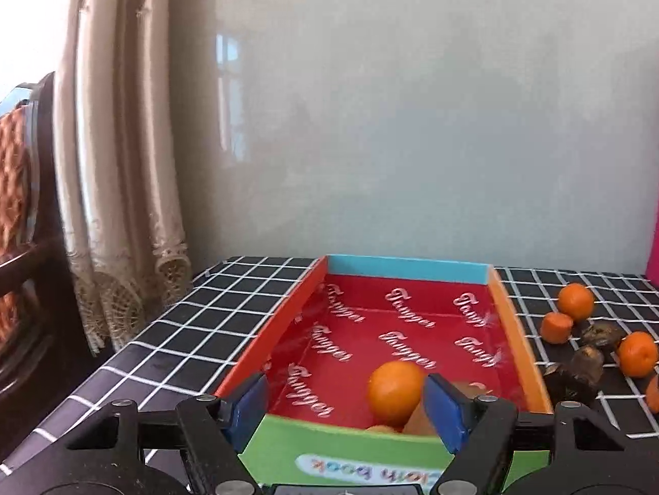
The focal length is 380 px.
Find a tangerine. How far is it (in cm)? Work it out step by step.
Pixel: (396, 384)
Opposite edges: (387, 425), (400, 361)
Size in pixels = sqrt((400 - 387)^2 + (425 - 361)^2) = 65 px
True size ≈ 4.2 cm
Distance from the camera = focal length * true size / size in pixels = 380 * 4.2 / 65 = 24.6 cm
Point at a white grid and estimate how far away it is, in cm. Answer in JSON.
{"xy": [644, 288], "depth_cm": 42.1}
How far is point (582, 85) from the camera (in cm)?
41.7
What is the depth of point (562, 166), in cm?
47.1
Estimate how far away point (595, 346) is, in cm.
27.6
